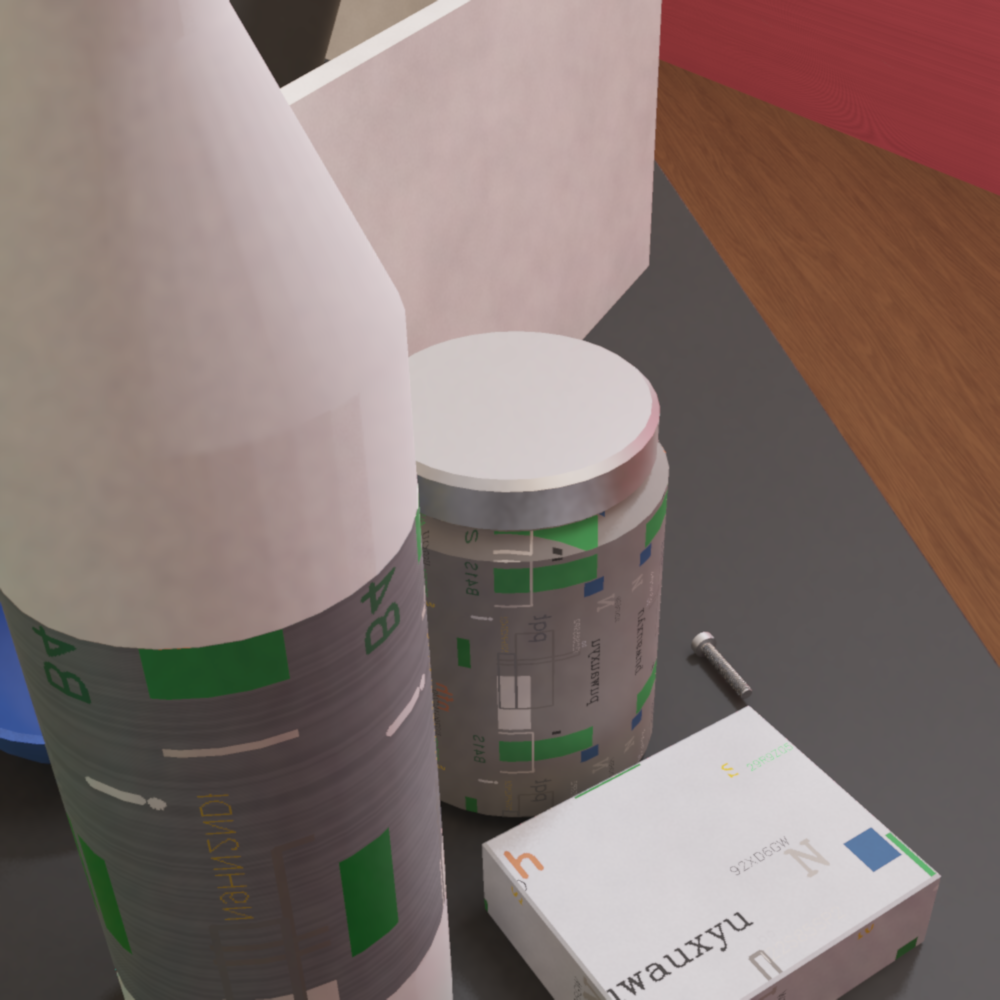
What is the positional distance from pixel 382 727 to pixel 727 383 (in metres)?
0.349

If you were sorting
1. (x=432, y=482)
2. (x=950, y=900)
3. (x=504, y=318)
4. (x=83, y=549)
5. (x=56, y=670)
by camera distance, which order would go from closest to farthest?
(x=83, y=549) < (x=56, y=670) < (x=432, y=482) < (x=950, y=900) < (x=504, y=318)

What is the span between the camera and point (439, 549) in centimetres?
32.0

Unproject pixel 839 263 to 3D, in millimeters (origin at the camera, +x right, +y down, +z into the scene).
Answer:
(676, -471, 2690)

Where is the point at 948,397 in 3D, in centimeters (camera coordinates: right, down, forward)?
(75.6, -17.3, 227.6)

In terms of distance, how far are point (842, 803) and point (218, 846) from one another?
0.565ft

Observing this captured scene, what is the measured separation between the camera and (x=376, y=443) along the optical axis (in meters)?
0.215

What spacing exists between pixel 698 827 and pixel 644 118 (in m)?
0.359

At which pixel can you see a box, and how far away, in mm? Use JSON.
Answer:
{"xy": [709, 879], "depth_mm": 325}

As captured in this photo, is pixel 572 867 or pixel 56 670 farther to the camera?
pixel 572 867

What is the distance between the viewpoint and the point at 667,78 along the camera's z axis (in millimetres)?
3593

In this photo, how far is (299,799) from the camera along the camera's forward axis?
23.9 cm

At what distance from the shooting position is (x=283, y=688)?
22.3 cm

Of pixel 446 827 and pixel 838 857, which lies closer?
pixel 838 857

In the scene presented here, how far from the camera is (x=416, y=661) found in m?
0.252

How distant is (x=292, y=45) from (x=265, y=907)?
1.046 ft

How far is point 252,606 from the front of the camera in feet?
0.693

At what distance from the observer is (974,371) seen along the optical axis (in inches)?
92.25
